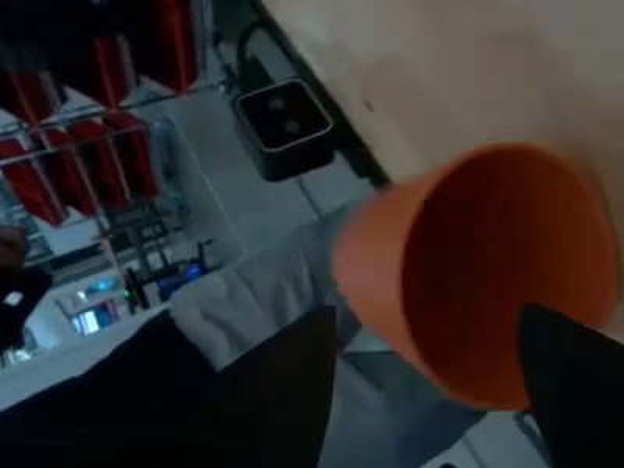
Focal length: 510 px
The scene depth at point <487, 10> is 17.1 cm.
Point <379, 92> is at a depth of 25.2 cm.
Depth-wise, of point <549, 186> and point <317, 2>, the nearer is point <549, 186>.
The direct distance between point <379, 92> and point <546, 350> works out to 19.0 cm.
In this photo, of point <598, 186> and point <546, 350>, the more distant one is point <598, 186>.
Along the camera's viewing axis, point <275, 70> is 31.5 cm out.
A straight line from point <487, 10> to point <598, 186> would be 7.3 cm long.
